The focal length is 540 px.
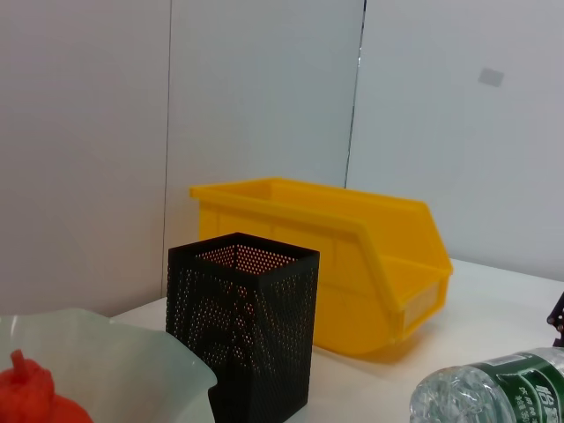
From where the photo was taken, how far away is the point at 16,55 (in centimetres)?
39.3

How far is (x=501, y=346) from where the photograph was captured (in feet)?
1.63

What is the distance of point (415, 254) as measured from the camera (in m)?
0.52

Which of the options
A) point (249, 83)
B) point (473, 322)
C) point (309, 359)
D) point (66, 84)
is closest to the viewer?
point (309, 359)

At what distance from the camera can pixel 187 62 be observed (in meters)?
0.53

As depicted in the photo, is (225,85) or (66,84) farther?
(225,85)

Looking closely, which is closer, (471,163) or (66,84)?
(66,84)

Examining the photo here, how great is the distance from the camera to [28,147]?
0.41 meters

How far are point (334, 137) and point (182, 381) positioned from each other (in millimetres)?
571

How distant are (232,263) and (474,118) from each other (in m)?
0.52

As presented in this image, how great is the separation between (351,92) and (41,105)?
1.714ft

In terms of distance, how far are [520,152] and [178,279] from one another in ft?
1.91

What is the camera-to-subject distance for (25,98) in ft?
1.33

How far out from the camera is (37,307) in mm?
443

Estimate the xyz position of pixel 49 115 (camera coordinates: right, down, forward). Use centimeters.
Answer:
(-17.6, -7.6, 42.2)

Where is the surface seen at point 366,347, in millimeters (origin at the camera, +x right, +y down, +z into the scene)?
(72, 108, 432)

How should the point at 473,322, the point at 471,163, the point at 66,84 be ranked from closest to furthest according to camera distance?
the point at 66,84 < the point at 473,322 < the point at 471,163

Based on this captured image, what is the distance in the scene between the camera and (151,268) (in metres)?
0.54

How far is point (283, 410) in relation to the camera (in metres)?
0.35

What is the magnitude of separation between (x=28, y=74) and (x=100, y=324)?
0.20 meters

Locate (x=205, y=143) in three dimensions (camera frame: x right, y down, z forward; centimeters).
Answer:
(-7.6, -7.5, 57.6)

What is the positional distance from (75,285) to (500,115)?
0.59 meters

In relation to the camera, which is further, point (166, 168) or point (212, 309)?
point (166, 168)
